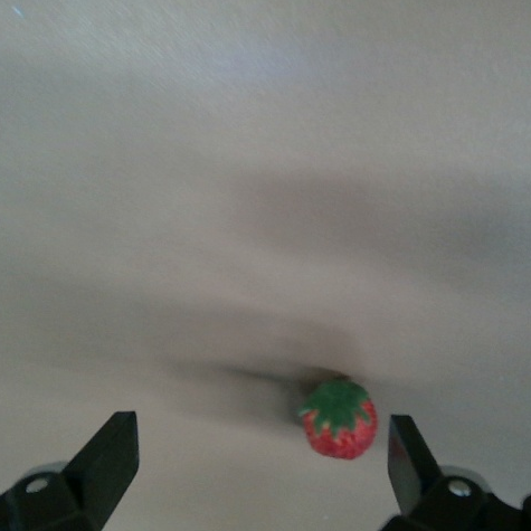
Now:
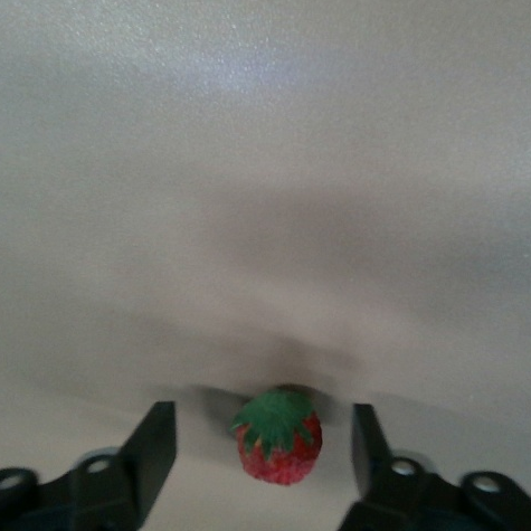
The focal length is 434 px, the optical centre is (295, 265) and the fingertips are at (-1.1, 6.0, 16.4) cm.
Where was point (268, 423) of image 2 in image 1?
[334, 409]
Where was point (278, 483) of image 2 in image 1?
[344, 458]
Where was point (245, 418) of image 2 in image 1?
[313, 405]
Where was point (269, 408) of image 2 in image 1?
[334, 396]
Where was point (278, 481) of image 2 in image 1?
[344, 456]
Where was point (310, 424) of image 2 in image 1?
[367, 408]
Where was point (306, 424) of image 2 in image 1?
[365, 408]
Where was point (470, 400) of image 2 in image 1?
[499, 381]
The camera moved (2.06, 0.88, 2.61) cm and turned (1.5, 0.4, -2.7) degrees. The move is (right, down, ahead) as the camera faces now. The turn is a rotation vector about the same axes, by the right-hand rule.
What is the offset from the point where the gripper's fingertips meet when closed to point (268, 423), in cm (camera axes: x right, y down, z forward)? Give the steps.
Match in image 1: (334, 409)
Lens distortion: small
Corrected for the turn = (334, 409) rotated by (-1.5, -0.4, 2.7) degrees = (324, 423)
Shift in x = 324 - 268 = 56 px
Pixels from centre = 324 - 295 = 29 px
Depth = (focal length * move right - pixels from centre * move ahead) / shift = (434 * 2.06 - 29 * 2.61) / 56 = (894.04 - 75.69) / 56 = 818.35 / 56 = 14.6 cm
Right of the camera = (x - centre x) * depth / focal length = (268 - 295) * 14.6 / 434 = -0.9 cm
Down from the camera = (y - centre y) * depth / focal length = (423 - 265) * 14.6 / 434 = 5.3 cm
From the fingertips = (right, down, depth) - fingertips = (-0.9, 5.3, 14.6) - (-1.1, 6.0, 16.4) = (0.2, -0.7, -1.8) cm
Between the fingers? yes
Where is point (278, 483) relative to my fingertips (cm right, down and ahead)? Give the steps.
Match in image 1: (344, 458)
Lens distortion: small
Corrected for the turn = (344, 458) rotated by (-1.5, -0.4, 2.7) degrees = (332, 474)
Shift in x = 332 - 278 = 54 px
Pixels from centre = 332 - 295 = 37 px
Depth = (focal length * move right - pixels from centre * move ahead) / shift = (434 * 2.06 - 37 * 2.61) / 54 = (894.04 - 96.57) / 54 = 797.47 / 54 = 14.8 cm
Right of the camera = (x - centre x) * depth / focal length = (278 - 295) * 14.8 / 434 = -0.6 cm
Down from the camera = (y - centre y) * depth / focal length = (483 - 265) * 14.8 / 434 = 7.4 cm
From the fingertips = (right, down, depth) - fingertips = (-0.6, 7.4, 14.8) - (-1.1, 6.0, 16.4) = (0.5, 1.4, -1.6) cm
Between the fingers? maybe
